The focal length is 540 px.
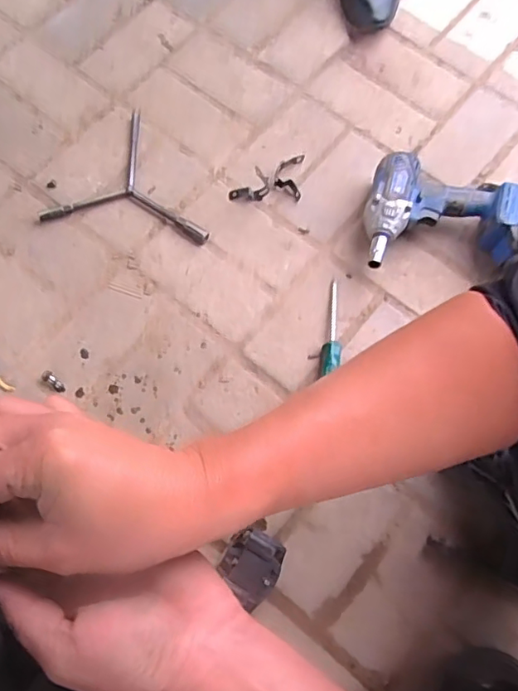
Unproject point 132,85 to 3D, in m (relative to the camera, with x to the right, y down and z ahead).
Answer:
(-0.204, -0.396, 0.877)

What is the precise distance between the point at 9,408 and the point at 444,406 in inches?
8.57

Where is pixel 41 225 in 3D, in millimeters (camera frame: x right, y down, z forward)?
(-310, -166, 750)

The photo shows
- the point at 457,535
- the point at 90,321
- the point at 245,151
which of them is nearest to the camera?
the point at 457,535

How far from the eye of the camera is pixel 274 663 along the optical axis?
22.8 centimetres

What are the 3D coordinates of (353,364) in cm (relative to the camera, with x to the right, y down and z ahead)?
(4.9, 1.3, 30.5)

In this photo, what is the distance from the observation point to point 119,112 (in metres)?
0.85

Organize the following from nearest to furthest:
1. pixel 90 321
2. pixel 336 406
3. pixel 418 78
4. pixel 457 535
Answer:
pixel 336 406 < pixel 457 535 < pixel 90 321 < pixel 418 78

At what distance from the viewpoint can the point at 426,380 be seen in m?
0.29

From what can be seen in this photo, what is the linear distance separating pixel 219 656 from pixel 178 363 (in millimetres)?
502

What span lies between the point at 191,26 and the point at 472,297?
0.83m

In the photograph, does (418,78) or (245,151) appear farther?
(418,78)

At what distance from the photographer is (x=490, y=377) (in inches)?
11.33

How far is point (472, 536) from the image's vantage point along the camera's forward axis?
635mm

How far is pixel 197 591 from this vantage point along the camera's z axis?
0.24 m

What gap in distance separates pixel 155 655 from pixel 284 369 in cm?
52.3

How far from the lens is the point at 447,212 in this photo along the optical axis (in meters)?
0.80

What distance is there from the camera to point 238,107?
892 mm

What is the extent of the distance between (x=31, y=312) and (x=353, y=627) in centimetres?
56.2

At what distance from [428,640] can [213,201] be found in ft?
2.07

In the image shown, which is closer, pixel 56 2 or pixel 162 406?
pixel 162 406

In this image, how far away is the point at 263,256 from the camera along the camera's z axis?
0.78 m

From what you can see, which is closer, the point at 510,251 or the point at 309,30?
the point at 510,251
